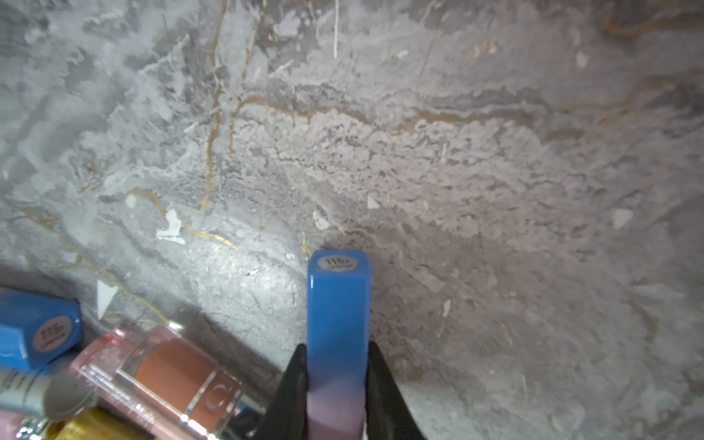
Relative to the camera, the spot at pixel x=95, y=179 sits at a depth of 10 cm.
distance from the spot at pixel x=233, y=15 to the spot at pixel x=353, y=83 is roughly 4 cm
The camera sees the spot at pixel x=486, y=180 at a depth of 8 cm.
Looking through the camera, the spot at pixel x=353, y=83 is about 8 cm away.
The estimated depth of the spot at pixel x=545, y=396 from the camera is 9 cm.
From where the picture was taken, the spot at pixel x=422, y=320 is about 9 cm away.
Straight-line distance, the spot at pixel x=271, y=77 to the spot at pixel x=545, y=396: 15 cm.
